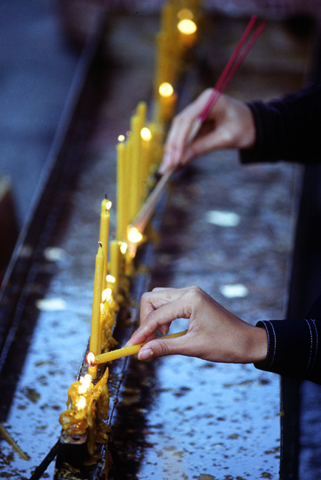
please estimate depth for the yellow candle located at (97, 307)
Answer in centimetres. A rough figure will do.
87 centimetres
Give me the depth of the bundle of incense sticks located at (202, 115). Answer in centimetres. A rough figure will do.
120 centimetres
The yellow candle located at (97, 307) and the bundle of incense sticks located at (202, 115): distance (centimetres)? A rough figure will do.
42 centimetres
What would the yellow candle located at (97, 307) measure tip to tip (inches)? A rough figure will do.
5 inches
